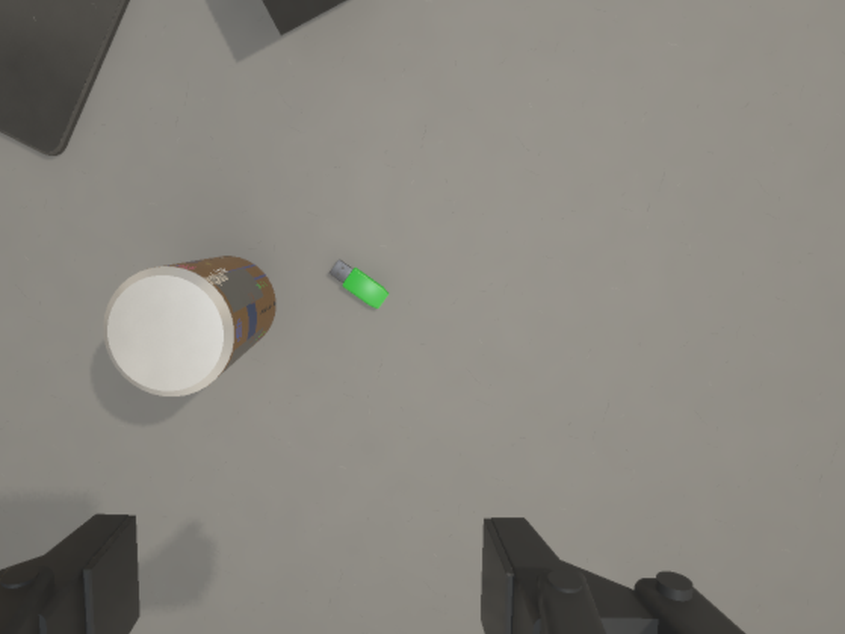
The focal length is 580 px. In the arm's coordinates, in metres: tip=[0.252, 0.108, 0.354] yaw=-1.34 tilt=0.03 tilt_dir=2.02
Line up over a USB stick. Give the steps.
USB stick: pixel (360, 283)
Going straight down, the gripper lands at: (364, 317)
Offset right in the image ≈ -0.003 m
Offset up in the image ≈ 0.024 m
Image right, in the arm's axes = (cos(yaw), sin(yaw)) = (cos(-1.34), sin(-1.34)) = (0.229, -0.973)
Image up, in the arm's axes = (-sin(yaw), cos(yaw)) = (0.973, 0.229)
Move = offset right × image right + offset up × image up = -0.003 × (0.229, -0.973) + 0.024 × (0.973, 0.229) = (0.023, 0.008) m
New position = tip + move = (0.252, 0.108) + (0.023, 0.008) = (0.275, 0.116) m
Length of the move = √(0.023² + 0.008²) = 0.024 m
Lined up before the move (within 0.02 m)? 0.024 ≥ 0.02, so no
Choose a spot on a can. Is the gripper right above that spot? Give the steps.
Can: pixel (186, 323)
Going straight down, the gripper lands at: (364, 317)
Offset right in the image ≈ -0.084 m
Offset up in the image ≈ 0.015 m
Image right, in the arm's axes = (cos(yaw), sin(yaw)) = (cos(-1.34), sin(-1.34)) = (0.229, -0.973)
Image up, in the arm's axes = (-sin(yaw), cos(yaw)) = (0.973, 0.229)
Move = offset right × image right + offset up × image up = -0.084 × (0.229, -0.973) + 0.015 × (0.973, 0.229) = (-0.005, 0.085) m
New position = tip + move = (0.252, 0.108) + (-0.005, 0.085) = (0.247, 0.193) m
Length of the move = √((-0.005)² + 0.085²) = 0.085 m
Lined up (within 0.02 m)? 0.085 ≥ 0.02, so no
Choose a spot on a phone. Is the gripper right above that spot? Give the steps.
Phone: pixel (50, 35)
Going straight down, the gripper lands at: (364, 317)
Offset right in the image ≈ -0.208 m
Offset up in the image ≈ 0.186 m
Image right, in the arm's axes = (cos(yaw), sin(yaw)) = (cos(-1.34), sin(-1.34)) = (0.229, -0.973)
Image up, in the arm's axes = (-sin(yaw), cos(yaw)) = (0.973, 0.229)
Move = offset right × image right + offset up × image up = -0.208 × (0.229, -0.973) + 0.186 × (0.973, 0.229) = (0.133, 0.245) m
New position = tip + move = (0.252, 0.108) + (0.133, 0.245) = (0.385, 0.353) m
Length of the move = √(0.133² + 0.245²) = 0.279 m
Lined up (within 0.02 m)? 0.279 ≥ 0.02, so no
